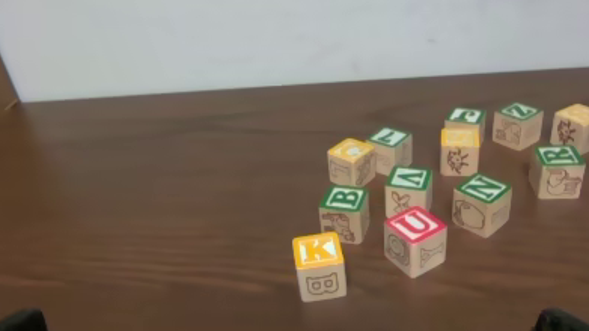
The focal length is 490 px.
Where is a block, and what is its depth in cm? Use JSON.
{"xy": [418, 232], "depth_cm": 31.2}
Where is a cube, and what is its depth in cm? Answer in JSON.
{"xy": [558, 166], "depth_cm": 35.4}
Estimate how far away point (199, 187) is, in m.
0.448
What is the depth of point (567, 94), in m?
0.510
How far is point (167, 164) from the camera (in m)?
0.493
